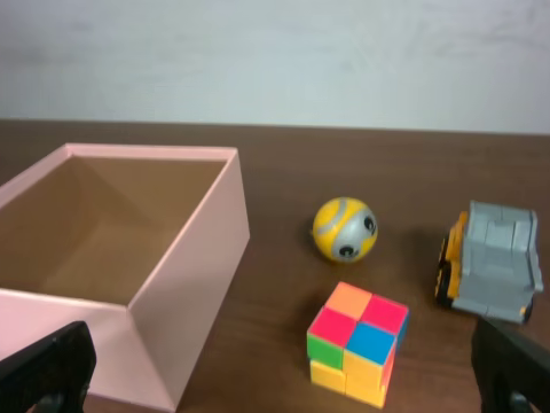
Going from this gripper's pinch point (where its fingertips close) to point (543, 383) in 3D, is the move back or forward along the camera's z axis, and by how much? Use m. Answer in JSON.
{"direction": "back", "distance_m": 0.025}

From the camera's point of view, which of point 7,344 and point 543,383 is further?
point 7,344

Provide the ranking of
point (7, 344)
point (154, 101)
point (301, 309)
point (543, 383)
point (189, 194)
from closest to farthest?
point (543, 383) < point (7, 344) < point (301, 309) < point (189, 194) < point (154, 101)

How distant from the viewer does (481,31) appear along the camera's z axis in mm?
490

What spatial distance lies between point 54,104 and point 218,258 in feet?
2.074

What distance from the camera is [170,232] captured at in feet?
1.336

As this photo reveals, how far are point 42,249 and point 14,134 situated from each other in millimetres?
491

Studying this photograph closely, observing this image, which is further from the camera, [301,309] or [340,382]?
[301,309]

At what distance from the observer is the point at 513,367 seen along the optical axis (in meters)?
0.078

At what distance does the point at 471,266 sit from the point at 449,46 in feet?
1.247

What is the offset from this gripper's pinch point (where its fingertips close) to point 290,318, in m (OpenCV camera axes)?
(0.013, 0.057, 0.209)

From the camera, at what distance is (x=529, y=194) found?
16.64 inches

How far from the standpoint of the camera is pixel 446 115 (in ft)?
1.840

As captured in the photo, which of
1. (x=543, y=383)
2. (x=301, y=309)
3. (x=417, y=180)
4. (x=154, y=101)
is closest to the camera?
(x=543, y=383)

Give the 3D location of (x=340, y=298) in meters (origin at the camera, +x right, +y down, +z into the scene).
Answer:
(0.045, 0.063, 0.253)

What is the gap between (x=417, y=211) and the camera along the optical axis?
1.350 ft

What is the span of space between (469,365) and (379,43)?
438mm

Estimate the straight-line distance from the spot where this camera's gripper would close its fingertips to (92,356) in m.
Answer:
0.047

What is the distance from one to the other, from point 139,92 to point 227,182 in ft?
1.481

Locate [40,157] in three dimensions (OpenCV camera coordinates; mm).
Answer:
(-384, -80, 603)

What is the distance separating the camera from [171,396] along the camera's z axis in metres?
0.241

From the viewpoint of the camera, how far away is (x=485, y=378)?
0.292 feet

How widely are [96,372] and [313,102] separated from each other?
0.490m

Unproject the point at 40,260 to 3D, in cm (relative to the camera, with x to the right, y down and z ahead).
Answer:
(-21.9, 5.1, 34.3)

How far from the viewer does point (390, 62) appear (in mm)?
541

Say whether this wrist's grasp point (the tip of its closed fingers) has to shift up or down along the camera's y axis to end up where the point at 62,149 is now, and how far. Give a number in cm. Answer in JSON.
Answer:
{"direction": "up", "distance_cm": 9.2}

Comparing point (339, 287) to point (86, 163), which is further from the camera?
point (86, 163)
